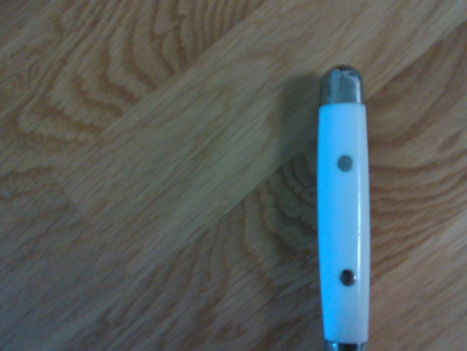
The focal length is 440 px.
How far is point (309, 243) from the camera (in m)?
0.15
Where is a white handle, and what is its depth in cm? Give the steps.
Pixel: (343, 212)
Opposite edges: (316, 208), (369, 207)
Size in the image = sqrt((369 - 316)**2 + (208 - 207)**2) = 53 px
Real size ~ 1.5 cm
Depth = focal length * real size / size in the image = 440 * 1.5 / 53 = 12.5 cm
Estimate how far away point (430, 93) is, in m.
0.15
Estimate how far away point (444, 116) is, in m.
0.15
